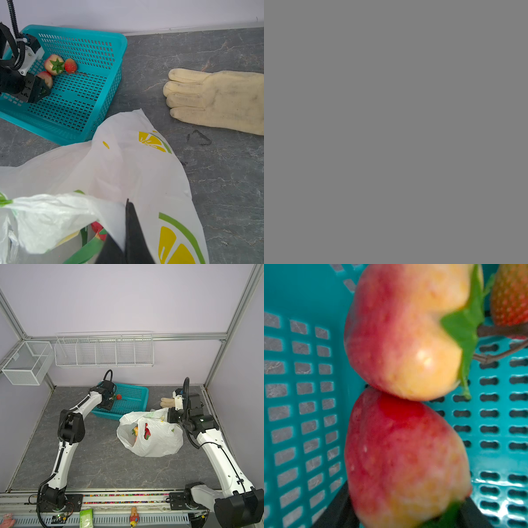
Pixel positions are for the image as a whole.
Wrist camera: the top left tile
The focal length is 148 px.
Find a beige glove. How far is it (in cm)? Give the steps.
Location: (230, 103)
Edge pixels: (225, 128), (232, 71)
Apparent size = √((232 − 225)² + (128 − 71)²) = 57 px
True size ≈ 13.0 cm
Depth = focal length × true size / apparent size = 148 × 13.0 / 57 = 33.8 cm
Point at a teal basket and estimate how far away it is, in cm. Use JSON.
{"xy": [117, 43], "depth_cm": 34.6}
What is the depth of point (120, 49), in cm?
32.1
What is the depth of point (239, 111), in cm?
31.5
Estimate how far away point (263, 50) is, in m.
0.354
